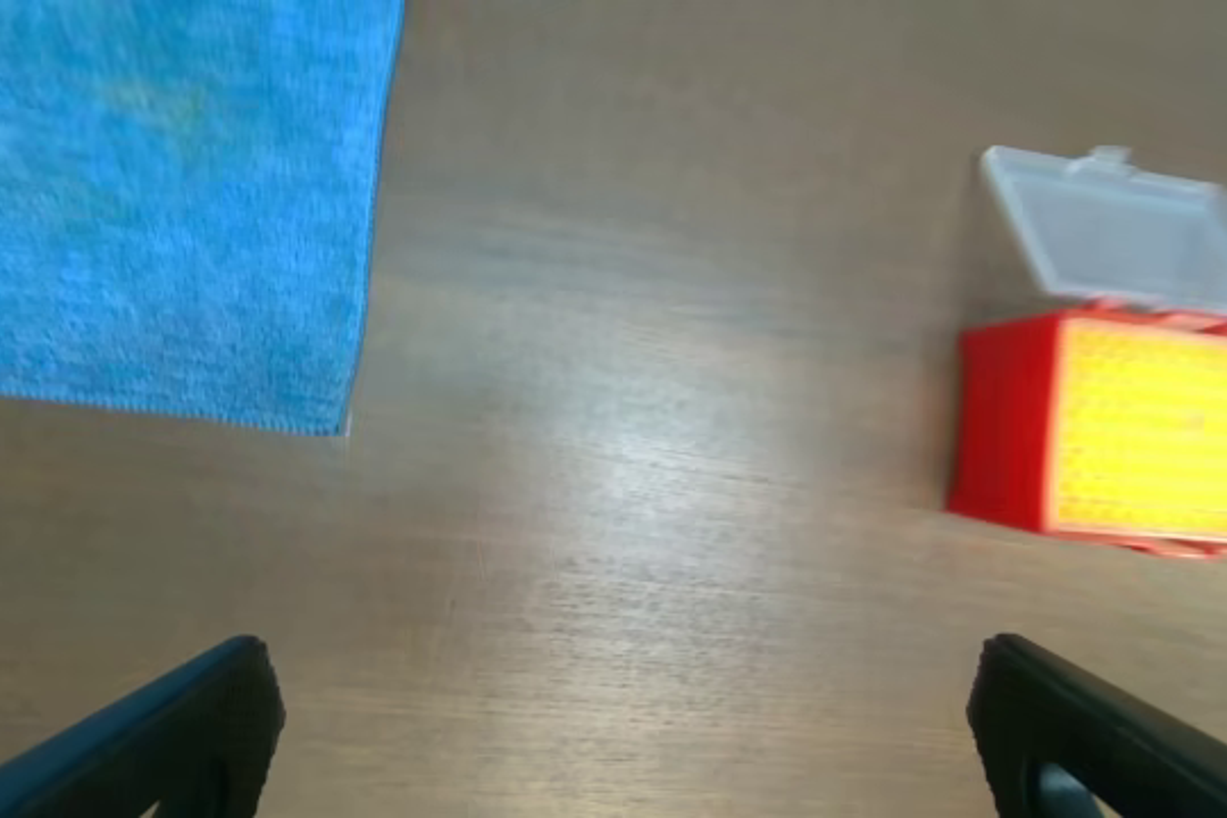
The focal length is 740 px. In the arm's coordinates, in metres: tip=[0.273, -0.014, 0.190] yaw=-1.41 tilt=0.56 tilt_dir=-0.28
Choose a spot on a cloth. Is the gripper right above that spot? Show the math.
Cloth: pixel (123, 205)
Where the gripper would land: (509, 516)
Error right in the picture ≈ -0.144 m
Error up in the picture ≈ 0.114 m
Picture right, in the arm's axes = (cos(yaw), sin(yaw)) = (cos(-1.41), sin(-1.41)) = (0.160, -0.987)
Picture up, in the arm's axes = (-sin(yaw), cos(yaw)) = (0.987, 0.160)
Move = error right × picture right + error up × picture up = -0.144 × (0.160, -0.987) + 0.114 × (0.987, 0.160) = (0.089, 0.160) m
New position = tip + move = (0.273, -0.014) + (0.089, 0.160) = (0.362, 0.146) m
Length of the move = √(0.089² + 0.160²) = 0.183 m
Lined up (within 0.02 m)? 0.183 ≥ 0.02, so no
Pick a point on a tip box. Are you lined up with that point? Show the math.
Tip box: pixel (1146, 421)
Where the gripper would land: (509, 516)
Error right in the picture ≈ 0.238 m
Error up in the picture ≈ 0.041 m
Picture right, in the arm's axes = (cos(yaw), sin(yaw)) = (cos(-1.41), sin(-1.41)) = (0.160, -0.987)
Picture up, in the arm's axes = (-sin(yaw), cos(yaw)) = (0.987, 0.160)
Move = error right × picture right + error up × picture up = 0.238 × (0.160, -0.987) + 0.041 × (0.987, 0.160) = (0.079, -0.228) m
New position = tip + move = (0.273, -0.014) + (0.079, -0.228) = (0.352, -0.242) m
Length of the move = √(0.079² + (-0.228)²) = 0.241 m
Lined up (within 0.02 m)? 0.241 ≥ 0.02, so no
